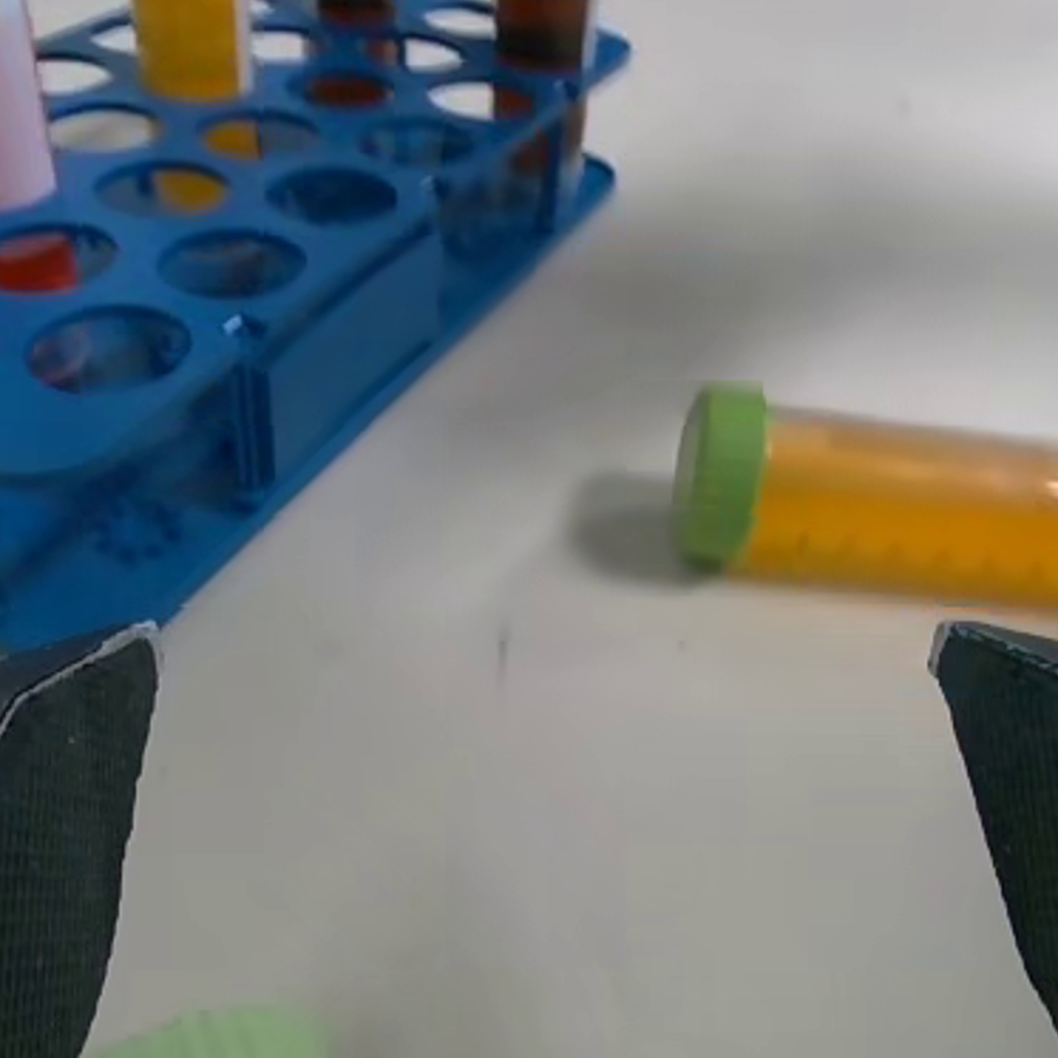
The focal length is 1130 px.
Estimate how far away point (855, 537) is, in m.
0.212
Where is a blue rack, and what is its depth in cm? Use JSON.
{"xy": [38, 463], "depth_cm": 17.6}
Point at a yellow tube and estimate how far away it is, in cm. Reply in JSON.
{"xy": [806, 497], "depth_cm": 20.8}
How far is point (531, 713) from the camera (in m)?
0.195
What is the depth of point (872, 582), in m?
0.220
